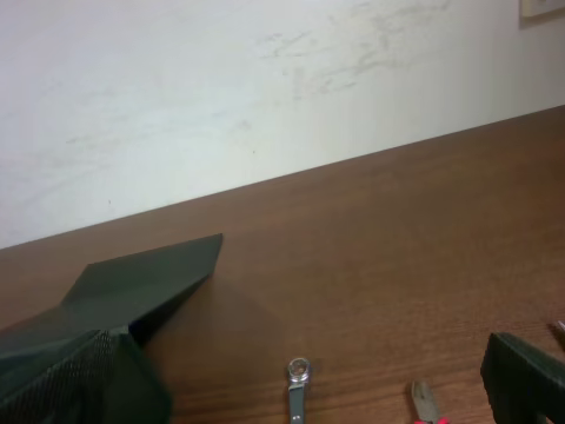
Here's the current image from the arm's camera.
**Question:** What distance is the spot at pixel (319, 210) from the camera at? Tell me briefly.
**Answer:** The spot at pixel (319, 210) sits 50.9 centimeters from the camera.

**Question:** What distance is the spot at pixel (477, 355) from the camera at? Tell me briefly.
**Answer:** The spot at pixel (477, 355) sits 26.3 centimeters from the camera.

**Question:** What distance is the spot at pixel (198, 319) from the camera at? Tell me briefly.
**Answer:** The spot at pixel (198, 319) sits 38.4 centimeters from the camera.

